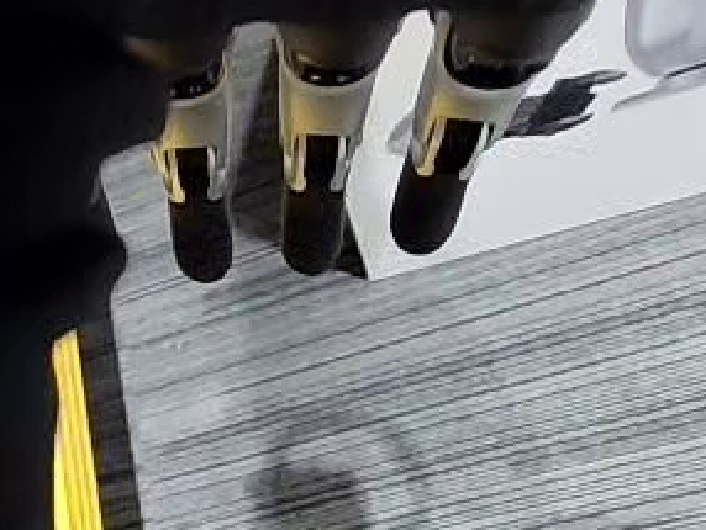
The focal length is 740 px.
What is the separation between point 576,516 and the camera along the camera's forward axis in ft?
1.728

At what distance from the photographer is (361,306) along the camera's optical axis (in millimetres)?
614

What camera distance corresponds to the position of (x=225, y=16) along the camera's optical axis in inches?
3.02

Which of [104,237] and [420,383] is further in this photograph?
[420,383]

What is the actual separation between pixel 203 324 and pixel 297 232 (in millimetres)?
482

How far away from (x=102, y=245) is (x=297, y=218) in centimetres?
10.9

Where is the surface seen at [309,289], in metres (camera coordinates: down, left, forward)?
(0.021, 0.037, 0.627)

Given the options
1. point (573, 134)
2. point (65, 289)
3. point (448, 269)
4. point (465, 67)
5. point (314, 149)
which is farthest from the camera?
point (448, 269)

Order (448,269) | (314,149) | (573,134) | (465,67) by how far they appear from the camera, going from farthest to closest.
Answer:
1. (448,269)
2. (573,134)
3. (314,149)
4. (465,67)

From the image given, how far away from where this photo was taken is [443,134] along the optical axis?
0.142 metres

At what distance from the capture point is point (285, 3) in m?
0.077

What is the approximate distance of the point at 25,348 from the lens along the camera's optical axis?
5.3 cm

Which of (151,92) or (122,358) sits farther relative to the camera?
(122,358)

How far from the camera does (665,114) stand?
0.489 m

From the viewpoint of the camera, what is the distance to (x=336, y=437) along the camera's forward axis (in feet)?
1.889

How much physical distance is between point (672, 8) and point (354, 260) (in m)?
0.301

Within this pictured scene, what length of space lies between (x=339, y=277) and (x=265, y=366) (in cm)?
9.7

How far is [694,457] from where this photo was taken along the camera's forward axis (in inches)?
20.93

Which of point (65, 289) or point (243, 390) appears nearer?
point (65, 289)

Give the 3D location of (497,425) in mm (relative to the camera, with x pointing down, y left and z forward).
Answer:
(121, -108, 559)

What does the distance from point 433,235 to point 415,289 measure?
442 mm

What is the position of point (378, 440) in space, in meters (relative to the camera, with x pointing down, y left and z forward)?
(0.136, -0.020, 0.570)

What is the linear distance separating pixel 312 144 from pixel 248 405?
475 mm
